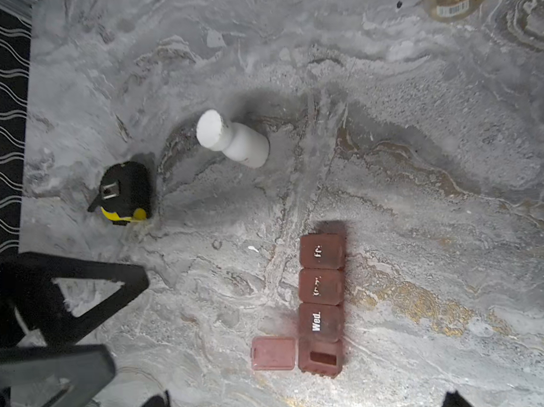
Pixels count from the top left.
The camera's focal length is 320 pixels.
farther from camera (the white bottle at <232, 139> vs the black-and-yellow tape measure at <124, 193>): The black-and-yellow tape measure
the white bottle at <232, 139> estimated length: 7.5cm
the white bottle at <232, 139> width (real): 3.2cm
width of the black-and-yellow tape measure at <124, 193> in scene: 6.8cm
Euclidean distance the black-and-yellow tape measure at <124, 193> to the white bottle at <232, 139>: 19.6cm
